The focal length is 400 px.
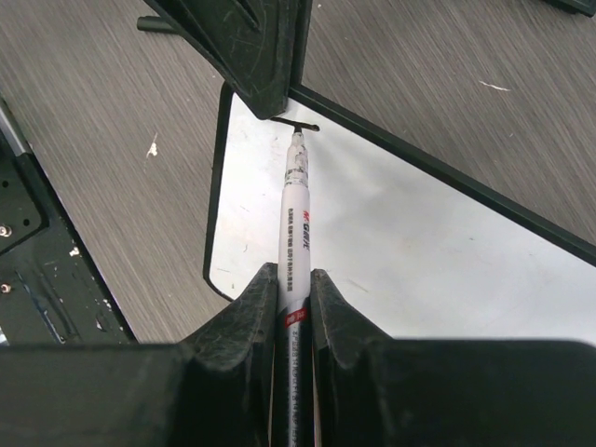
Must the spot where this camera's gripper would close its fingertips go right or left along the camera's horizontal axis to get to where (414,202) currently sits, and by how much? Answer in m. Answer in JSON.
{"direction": "right", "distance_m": 0.052}

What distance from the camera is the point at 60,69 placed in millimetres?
369

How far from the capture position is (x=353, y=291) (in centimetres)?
23.7

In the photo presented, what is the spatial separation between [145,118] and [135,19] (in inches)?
3.54

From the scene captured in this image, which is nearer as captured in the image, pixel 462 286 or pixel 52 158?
pixel 462 286

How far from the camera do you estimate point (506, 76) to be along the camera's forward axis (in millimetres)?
326

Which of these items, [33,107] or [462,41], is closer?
[462,41]

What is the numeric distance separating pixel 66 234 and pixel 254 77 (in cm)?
29.5

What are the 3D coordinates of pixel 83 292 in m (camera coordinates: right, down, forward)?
(-0.195, 0.063, 0.365)

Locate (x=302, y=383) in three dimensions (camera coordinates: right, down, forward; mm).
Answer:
(1, 40, 101)

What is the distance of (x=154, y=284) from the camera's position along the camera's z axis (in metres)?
0.359

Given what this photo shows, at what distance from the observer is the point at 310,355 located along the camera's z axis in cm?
10.7

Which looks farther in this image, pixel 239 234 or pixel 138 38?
pixel 138 38

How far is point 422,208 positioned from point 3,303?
388 mm

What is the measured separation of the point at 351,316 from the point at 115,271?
0.320 m

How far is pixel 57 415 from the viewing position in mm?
31

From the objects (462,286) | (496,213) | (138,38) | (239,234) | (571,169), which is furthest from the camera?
(138,38)

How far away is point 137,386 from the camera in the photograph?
0.106 feet

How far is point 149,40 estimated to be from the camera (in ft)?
1.178

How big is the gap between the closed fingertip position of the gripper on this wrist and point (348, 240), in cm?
6.8

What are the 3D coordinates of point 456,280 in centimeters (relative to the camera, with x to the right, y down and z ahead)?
(8.0, 2.9, 20.0)

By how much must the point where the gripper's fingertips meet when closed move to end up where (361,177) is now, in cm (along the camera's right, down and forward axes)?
(2.9, -4.0, 2.7)

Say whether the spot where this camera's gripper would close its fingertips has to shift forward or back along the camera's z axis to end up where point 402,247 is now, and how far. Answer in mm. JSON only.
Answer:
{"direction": "forward", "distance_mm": 49}

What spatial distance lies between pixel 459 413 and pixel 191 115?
35.9cm

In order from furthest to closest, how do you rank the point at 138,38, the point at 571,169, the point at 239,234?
the point at 138,38
the point at 571,169
the point at 239,234

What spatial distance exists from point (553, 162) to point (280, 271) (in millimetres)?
297

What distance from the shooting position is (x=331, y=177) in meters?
0.183
